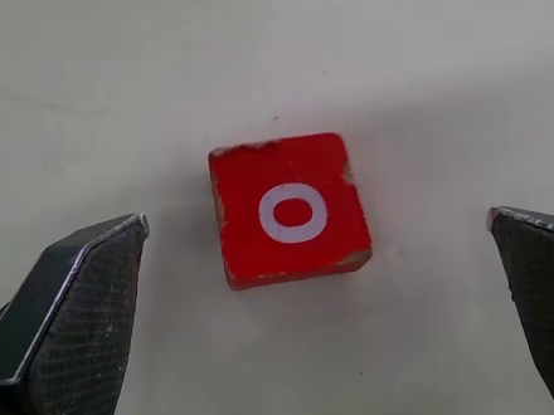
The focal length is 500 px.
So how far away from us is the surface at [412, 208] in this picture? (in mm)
116 mm
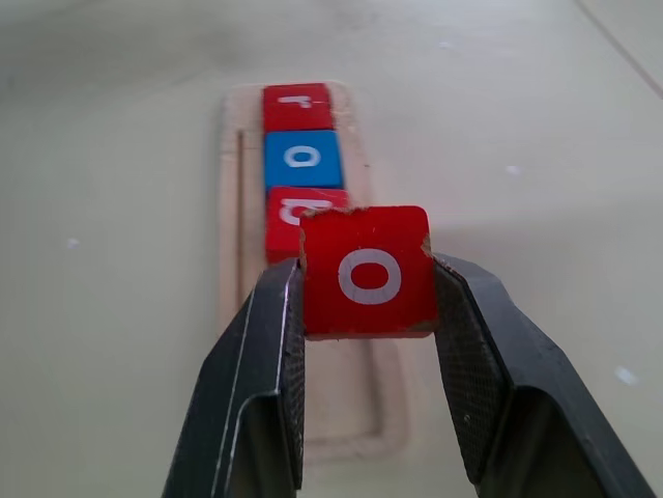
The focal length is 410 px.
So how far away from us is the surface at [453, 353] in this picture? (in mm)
80 mm
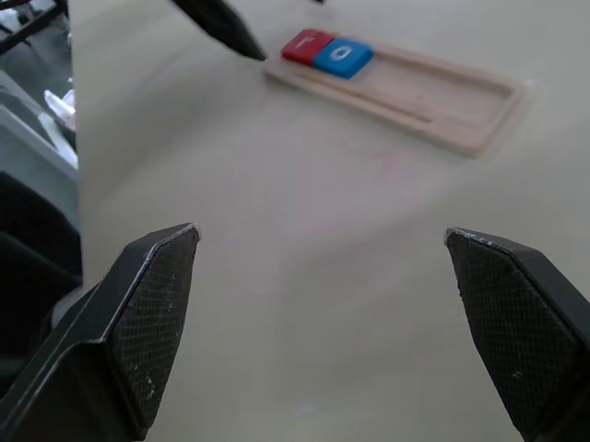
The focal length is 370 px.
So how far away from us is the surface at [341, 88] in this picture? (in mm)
246 mm
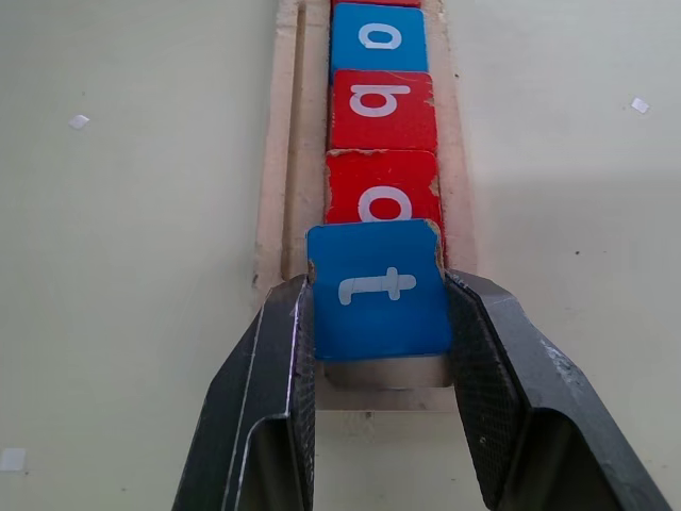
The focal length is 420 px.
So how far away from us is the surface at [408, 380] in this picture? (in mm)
100 mm
